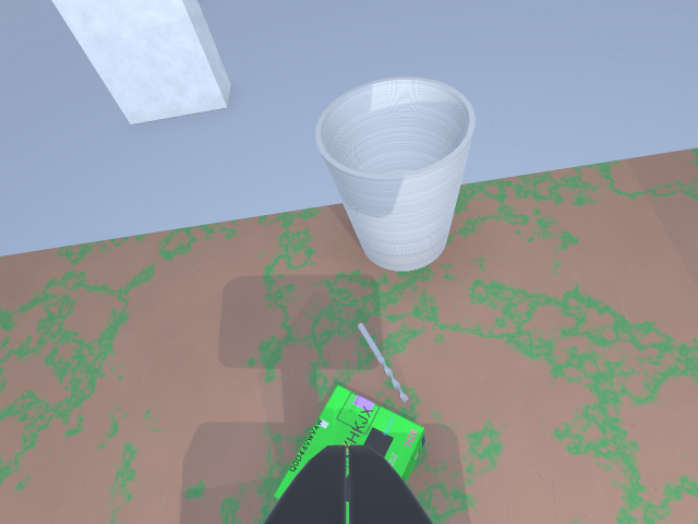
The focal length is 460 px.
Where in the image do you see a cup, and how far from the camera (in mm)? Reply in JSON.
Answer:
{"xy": [392, 144], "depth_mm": 313}

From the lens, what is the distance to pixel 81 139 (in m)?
1.78

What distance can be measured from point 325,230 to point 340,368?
113 mm

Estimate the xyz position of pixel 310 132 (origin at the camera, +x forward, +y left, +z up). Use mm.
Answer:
(1588, 133, 443)

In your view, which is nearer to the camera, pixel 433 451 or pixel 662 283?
pixel 433 451

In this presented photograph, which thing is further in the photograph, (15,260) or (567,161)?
(567,161)

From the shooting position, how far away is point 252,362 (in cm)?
29.4

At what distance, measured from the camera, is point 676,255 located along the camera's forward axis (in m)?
0.29

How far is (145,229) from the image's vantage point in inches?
56.10

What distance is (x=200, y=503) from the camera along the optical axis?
9.78 inches

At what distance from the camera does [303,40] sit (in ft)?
6.46

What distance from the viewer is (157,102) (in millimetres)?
1713

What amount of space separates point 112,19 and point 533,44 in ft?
4.75

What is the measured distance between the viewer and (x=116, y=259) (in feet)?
1.20

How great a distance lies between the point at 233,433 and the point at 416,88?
23.2cm

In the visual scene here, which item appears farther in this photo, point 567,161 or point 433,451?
point 567,161

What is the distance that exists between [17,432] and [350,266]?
235mm

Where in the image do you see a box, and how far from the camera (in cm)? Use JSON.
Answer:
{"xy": [360, 427], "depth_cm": 23.4}

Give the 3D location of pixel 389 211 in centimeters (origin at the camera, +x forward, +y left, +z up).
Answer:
(25.6, -2.3, 2.8)
